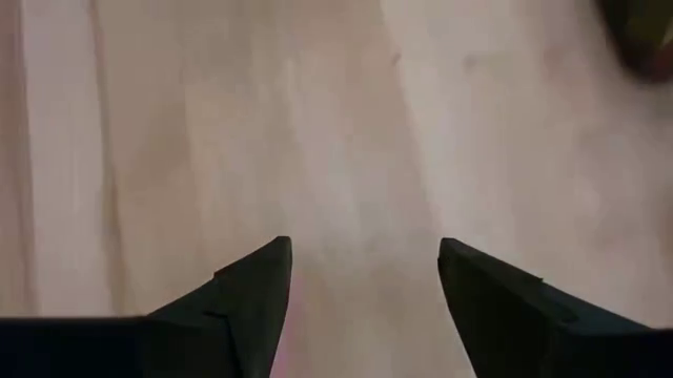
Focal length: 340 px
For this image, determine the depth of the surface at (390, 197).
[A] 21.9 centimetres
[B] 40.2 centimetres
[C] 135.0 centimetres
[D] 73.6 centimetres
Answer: [A]
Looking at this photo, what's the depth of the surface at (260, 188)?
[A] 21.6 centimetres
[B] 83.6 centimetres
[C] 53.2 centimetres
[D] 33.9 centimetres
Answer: [A]
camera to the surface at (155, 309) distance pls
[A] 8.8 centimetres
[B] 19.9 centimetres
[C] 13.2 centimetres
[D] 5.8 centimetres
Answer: [B]
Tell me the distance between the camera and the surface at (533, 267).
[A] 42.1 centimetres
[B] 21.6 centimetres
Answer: [B]
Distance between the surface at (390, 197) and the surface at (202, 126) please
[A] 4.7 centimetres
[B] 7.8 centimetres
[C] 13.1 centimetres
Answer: [C]
